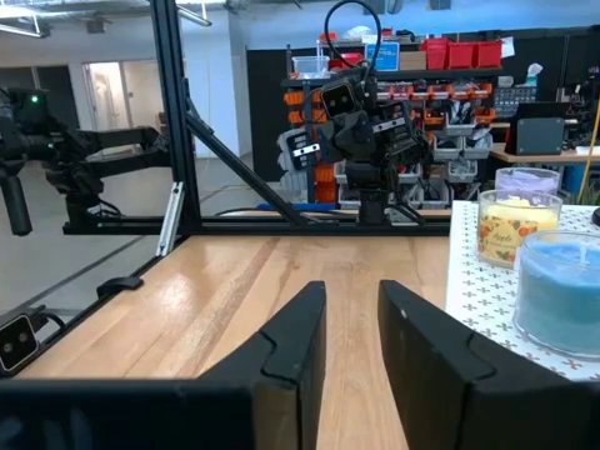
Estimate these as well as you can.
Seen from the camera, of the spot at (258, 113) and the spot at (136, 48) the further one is the spot at (136, 48).
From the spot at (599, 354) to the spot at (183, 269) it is 2 feet.
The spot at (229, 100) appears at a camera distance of 17 feet.
